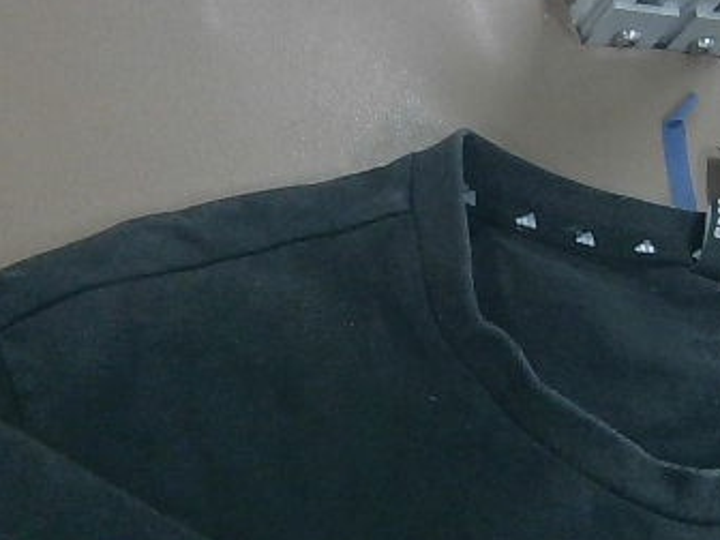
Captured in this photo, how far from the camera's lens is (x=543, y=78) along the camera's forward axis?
0.337 m

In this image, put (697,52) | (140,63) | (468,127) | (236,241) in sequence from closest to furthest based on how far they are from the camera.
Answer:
(236,241)
(140,63)
(468,127)
(697,52)

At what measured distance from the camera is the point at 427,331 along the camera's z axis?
0.282m

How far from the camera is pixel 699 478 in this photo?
0.286 m

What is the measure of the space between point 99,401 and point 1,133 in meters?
0.081

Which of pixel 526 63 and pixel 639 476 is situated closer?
pixel 639 476

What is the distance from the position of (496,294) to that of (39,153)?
0.134 m

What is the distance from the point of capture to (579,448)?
0.921 ft

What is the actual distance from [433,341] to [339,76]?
93 mm

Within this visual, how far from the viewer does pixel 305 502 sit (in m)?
0.257

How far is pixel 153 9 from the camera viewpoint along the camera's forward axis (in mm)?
306

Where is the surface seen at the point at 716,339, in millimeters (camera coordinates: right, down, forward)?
(116, 23, 314)

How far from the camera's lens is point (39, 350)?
9.88 inches

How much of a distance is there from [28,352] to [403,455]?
9.7cm

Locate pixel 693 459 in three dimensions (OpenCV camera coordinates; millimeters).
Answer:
(101, 58, 295)

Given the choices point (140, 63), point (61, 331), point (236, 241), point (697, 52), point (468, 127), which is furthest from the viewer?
point (697, 52)

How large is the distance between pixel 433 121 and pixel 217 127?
6.9 cm

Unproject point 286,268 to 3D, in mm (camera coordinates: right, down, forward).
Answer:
(-20, 0, 279)

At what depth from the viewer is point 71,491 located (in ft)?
0.749

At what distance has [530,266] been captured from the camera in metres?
0.306

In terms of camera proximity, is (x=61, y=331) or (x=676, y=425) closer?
(x=61, y=331)

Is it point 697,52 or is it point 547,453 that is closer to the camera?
point 547,453
